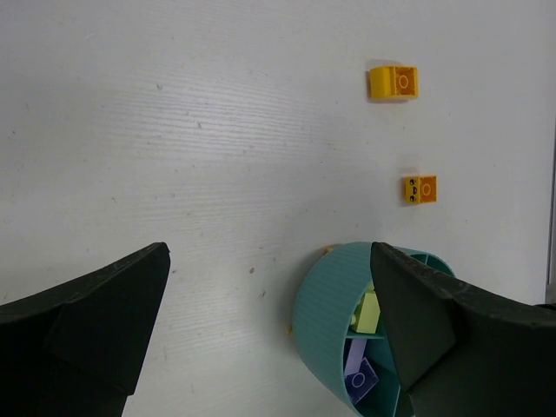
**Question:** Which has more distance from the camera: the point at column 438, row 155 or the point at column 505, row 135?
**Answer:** the point at column 505, row 135

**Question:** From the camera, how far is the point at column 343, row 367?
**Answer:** 26.9 cm

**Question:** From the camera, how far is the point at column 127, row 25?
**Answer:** 24.9 cm

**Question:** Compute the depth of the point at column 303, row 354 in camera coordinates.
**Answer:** 30.7 cm

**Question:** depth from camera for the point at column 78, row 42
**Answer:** 23.6 cm

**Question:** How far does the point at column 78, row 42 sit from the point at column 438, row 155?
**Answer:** 39.3 cm

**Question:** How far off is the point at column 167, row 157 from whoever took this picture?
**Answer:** 27.0 cm

